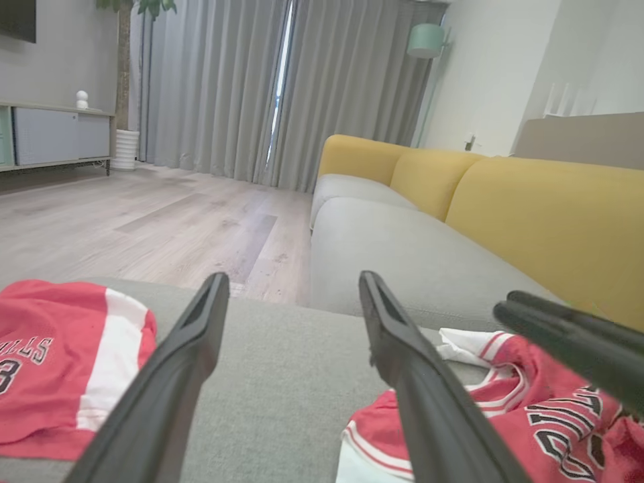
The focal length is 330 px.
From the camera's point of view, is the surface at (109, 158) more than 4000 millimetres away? No
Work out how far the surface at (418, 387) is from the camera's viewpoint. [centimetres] 7.5 centimetres
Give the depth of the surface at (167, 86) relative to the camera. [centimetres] 334.5 centimetres
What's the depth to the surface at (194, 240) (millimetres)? 1608 millimetres
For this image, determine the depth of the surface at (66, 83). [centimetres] 231.7 centimetres
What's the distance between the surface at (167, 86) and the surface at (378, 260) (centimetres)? 354.6 centimetres
